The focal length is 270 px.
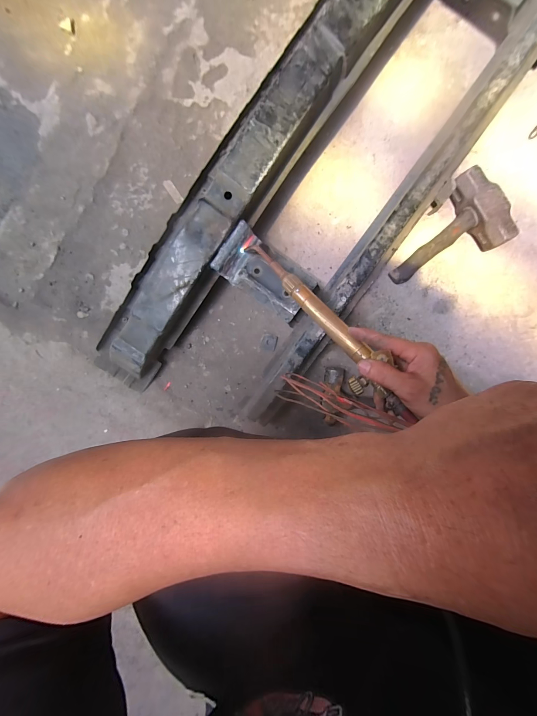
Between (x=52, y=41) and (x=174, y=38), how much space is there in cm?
24.3

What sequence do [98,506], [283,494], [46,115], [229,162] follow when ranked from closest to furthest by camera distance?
[283,494]
[98,506]
[229,162]
[46,115]

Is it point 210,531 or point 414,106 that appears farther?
point 414,106

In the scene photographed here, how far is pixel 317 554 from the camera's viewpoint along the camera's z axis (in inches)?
3.65

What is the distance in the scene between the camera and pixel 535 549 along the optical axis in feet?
0.25

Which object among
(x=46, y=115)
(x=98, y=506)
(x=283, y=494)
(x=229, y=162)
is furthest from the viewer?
(x=46, y=115)

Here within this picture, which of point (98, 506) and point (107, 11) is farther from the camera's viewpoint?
point (107, 11)

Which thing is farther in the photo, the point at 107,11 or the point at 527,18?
the point at 107,11

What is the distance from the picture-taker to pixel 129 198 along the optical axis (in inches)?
22.14

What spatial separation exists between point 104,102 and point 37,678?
0.82 m

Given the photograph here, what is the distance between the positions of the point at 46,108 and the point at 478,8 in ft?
2.97

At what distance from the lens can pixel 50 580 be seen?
121 mm

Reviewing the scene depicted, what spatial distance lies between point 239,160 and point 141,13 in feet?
1.41

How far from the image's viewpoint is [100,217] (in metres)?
0.56

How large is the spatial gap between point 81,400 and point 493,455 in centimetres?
63.4

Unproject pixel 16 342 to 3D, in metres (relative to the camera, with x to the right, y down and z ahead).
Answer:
(-0.498, -0.030, 0.535)

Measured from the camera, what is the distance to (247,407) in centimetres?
52.2

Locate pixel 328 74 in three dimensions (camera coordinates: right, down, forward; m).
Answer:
(0.101, -0.479, 0.458)

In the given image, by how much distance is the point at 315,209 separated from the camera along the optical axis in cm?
57.0

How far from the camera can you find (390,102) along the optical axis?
0.57m

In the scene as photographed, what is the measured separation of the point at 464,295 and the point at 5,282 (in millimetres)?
956

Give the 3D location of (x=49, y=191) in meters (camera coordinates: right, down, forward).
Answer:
(-0.449, -0.341, 0.554)

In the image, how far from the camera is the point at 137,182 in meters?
0.56
